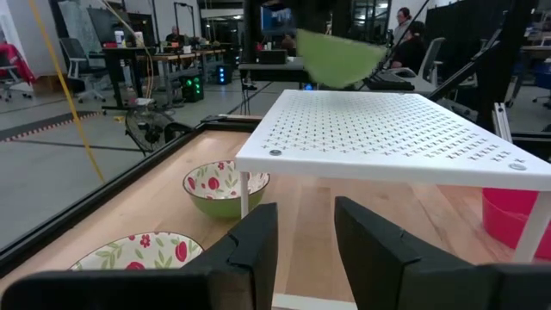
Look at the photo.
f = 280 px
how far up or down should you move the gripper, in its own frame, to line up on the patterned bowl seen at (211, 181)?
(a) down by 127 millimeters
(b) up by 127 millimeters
a
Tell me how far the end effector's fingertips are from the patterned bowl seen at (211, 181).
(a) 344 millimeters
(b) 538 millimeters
a
